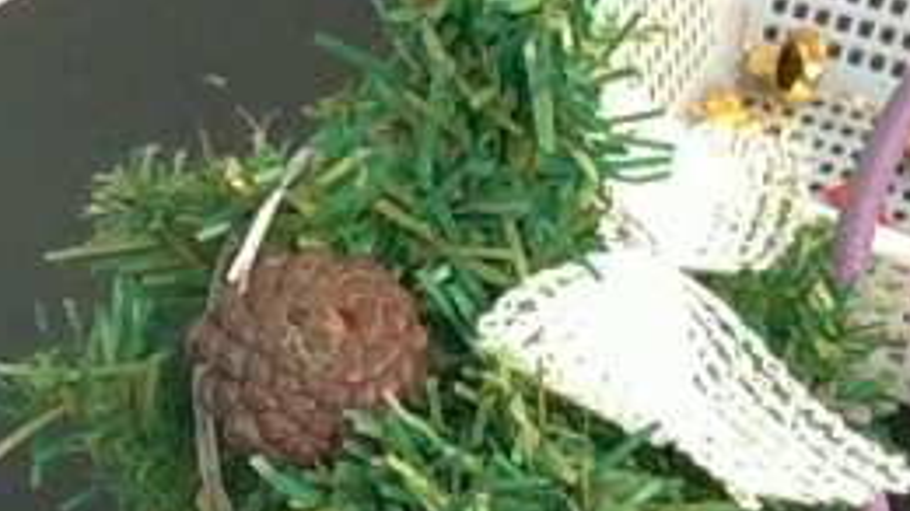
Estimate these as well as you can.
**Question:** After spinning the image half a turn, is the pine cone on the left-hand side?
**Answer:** no

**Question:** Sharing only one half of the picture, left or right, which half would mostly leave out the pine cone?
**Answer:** right

